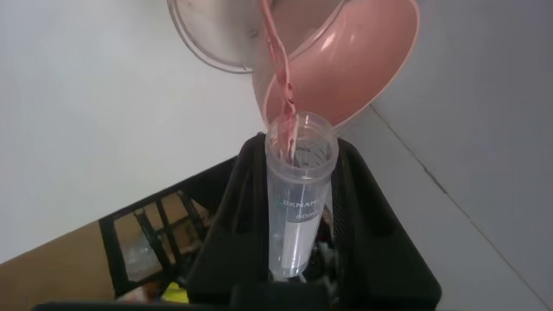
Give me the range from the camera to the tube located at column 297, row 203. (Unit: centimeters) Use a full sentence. Looking through the camera, the tube located at column 297, row 203 is about 11.7 cm away.
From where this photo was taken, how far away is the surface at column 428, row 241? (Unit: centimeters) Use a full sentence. The surface at column 428, row 241 is at a depth of 43.7 cm.
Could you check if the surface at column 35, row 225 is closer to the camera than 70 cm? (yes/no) Yes.
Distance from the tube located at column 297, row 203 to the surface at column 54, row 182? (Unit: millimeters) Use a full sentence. Measured in 3D, the distance from the surface at column 54, row 182 to the tube located at column 297, row 203 is 271 mm.
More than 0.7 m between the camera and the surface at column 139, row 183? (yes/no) No.
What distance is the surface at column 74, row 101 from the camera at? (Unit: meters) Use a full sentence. From the lens, the surface at column 74, row 101 is about 0.213 m away.
